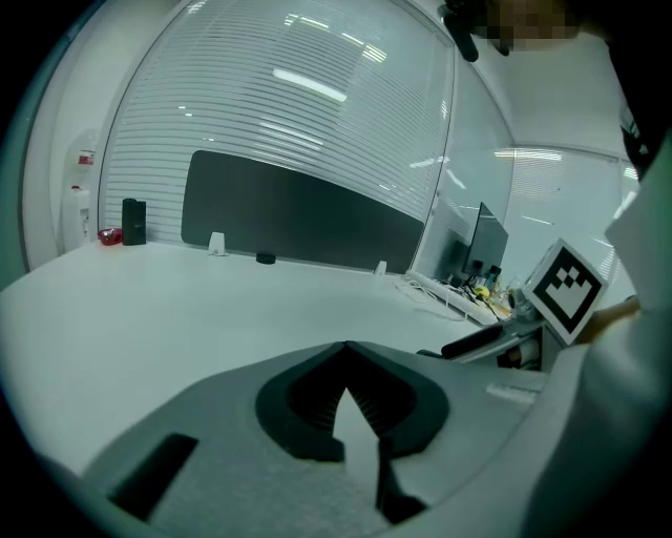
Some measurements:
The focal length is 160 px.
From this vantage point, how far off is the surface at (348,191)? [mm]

433 millimeters.

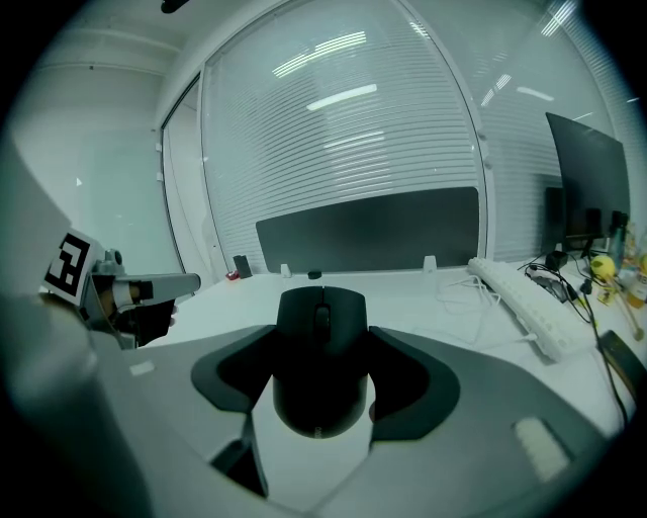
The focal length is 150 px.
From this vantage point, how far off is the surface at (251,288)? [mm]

573 millimeters.

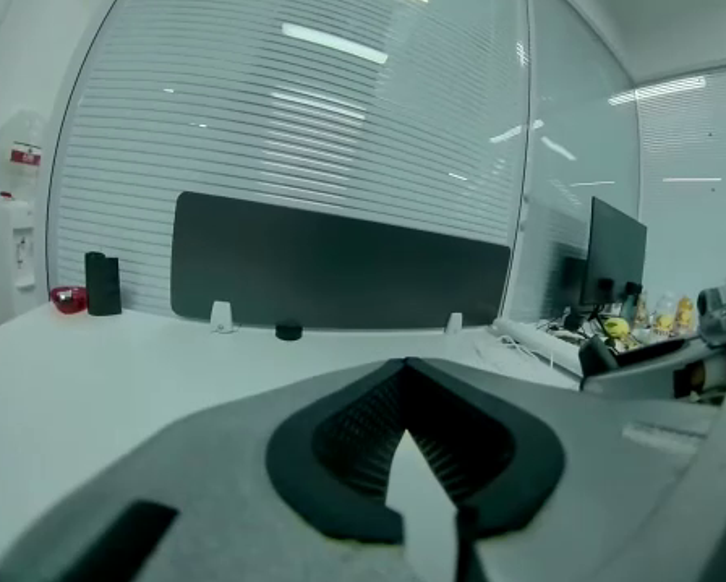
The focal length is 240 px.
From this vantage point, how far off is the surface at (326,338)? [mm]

515 millimeters.

